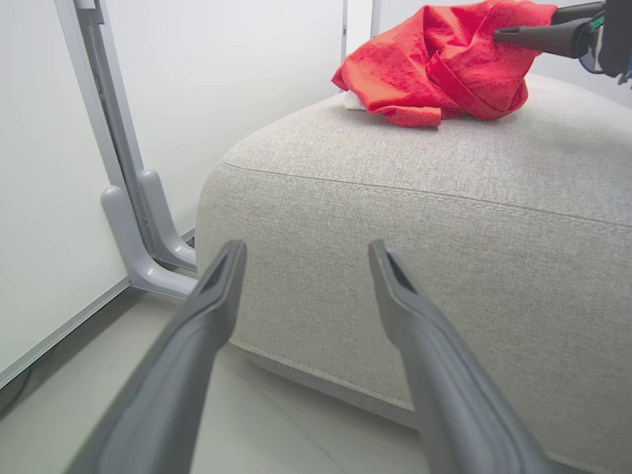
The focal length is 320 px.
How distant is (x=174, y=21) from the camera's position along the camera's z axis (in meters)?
0.547

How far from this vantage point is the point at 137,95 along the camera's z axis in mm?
515

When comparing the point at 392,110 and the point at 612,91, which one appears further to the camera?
the point at 612,91

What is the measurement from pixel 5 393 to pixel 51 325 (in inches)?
4.77

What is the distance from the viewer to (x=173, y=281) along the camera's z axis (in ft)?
1.879

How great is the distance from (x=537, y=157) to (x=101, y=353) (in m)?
0.648

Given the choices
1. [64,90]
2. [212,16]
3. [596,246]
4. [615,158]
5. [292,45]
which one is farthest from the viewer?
[292,45]

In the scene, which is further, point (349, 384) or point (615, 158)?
point (349, 384)

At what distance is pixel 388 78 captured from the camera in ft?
1.053

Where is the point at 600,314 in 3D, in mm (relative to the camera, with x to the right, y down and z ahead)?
(189, 52, 208)

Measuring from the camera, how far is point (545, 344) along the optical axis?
229 millimetres

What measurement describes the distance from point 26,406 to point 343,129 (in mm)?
575

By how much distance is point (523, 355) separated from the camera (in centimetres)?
23.9

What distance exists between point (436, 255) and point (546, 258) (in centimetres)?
7.1

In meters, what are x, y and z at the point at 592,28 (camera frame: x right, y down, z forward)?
(0.204, -0.154, 0.220)

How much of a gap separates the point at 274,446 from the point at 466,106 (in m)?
0.447

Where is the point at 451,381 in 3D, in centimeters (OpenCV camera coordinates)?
(2.5, 2.6, 5.9)

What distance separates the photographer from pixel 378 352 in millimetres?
299

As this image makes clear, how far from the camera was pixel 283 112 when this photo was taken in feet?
3.242

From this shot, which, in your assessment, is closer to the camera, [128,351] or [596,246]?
[596,246]

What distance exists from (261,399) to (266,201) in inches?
12.23

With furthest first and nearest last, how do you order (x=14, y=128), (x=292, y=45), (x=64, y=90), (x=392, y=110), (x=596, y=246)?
1. (x=292, y=45)
2. (x=64, y=90)
3. (x=14, y=128)
4. (x=392, y=110)
5. (x=596, y=246)

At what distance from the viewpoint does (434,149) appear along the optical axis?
0.274 m
